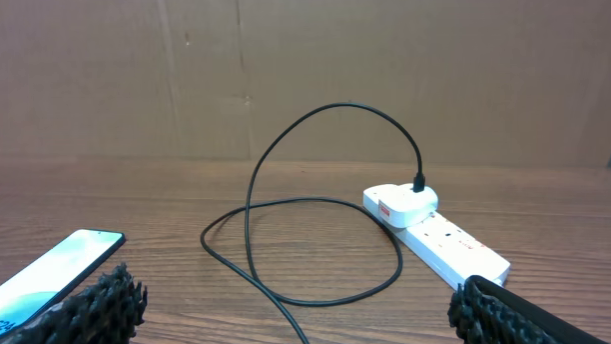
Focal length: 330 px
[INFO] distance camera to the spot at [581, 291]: 320 mm.
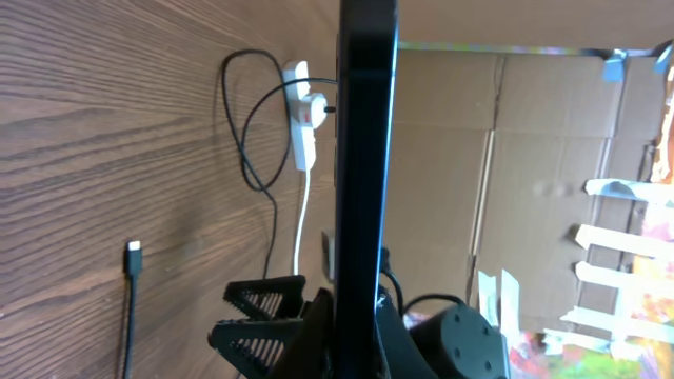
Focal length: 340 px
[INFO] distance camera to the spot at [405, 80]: 1006 mm.
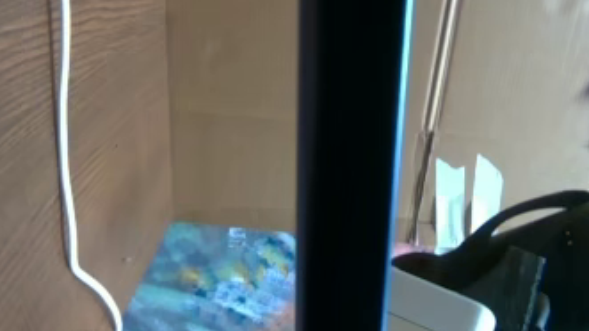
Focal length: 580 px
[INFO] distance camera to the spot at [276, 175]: 1017 mm.
